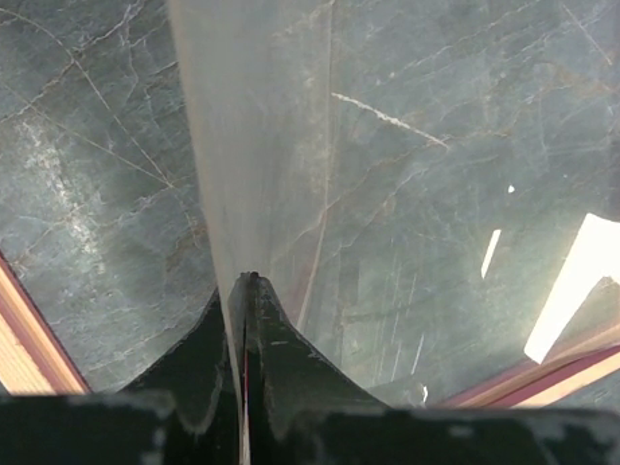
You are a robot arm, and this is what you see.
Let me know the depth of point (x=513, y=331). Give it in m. ~0.356 m
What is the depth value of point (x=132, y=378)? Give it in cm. ~26.7 cm
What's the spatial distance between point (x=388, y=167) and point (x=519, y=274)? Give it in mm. ~118 mm
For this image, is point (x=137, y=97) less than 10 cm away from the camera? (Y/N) N
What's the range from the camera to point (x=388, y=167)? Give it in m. ~0.266 m
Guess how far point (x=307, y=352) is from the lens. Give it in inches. ~3.7 in
